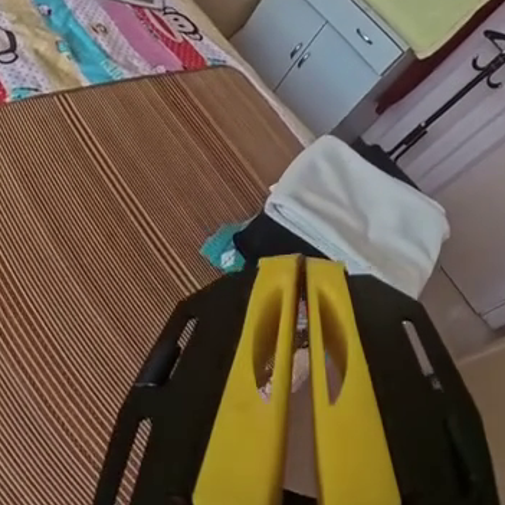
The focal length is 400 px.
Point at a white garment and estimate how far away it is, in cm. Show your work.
Position in the image: (361, 219)
Edge pixels: (288, 169), (434, 264)
Size in the image = √((434 − 288)² + (264 − 169)²) = 174 px
Physical size ≈ 35.2 cm
Depth = focal length × physical size / size in the image = 400 × 35.2 / 174 = 80.9 cm
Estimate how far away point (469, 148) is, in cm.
216.8
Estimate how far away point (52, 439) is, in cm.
47.6
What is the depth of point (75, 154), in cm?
72.4
